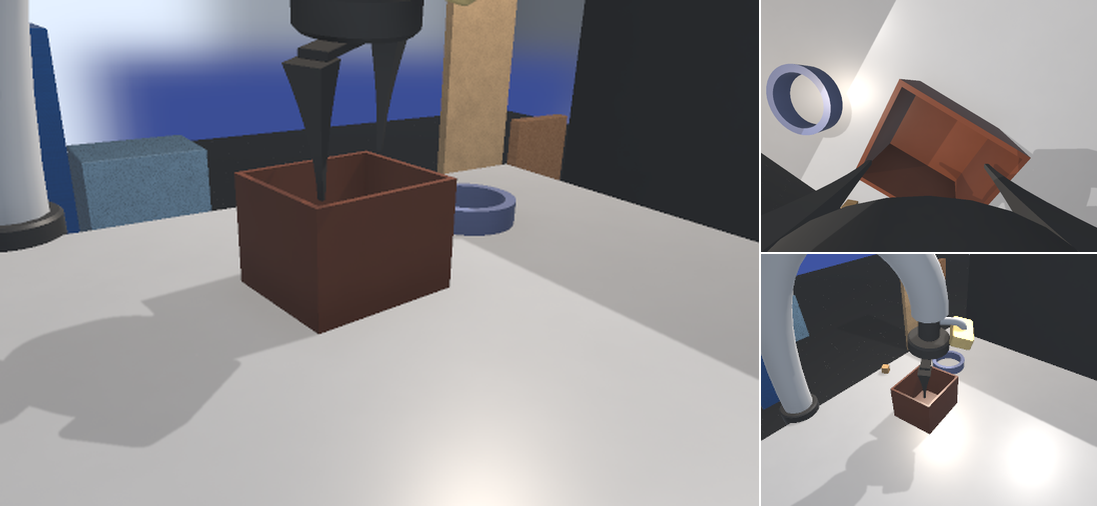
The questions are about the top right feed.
Between point (768, 189) and point (1021, 95), the one lying at greater depth is point (768, 189).
Measured from the camera, the bin at (936, 148) is 22.4 cm away.
When point (1066, 200) and point (931, 22) are compared by camera distance, the farther is point (1066, 200).
Point (1064, 163) sits 20.8 cm from the camera.
The estimated distance from point (931, 22) to point (916, 77) is 6.6 cm.
The estimated depth of point (916, 77) from the camera is 20.5 cm.
As the crow flies, the bin at (936, 148) to point (1066, 200) is 19.9 cm.
In camera coordinates, point (874, 46) has a depth of 20.2 cm.
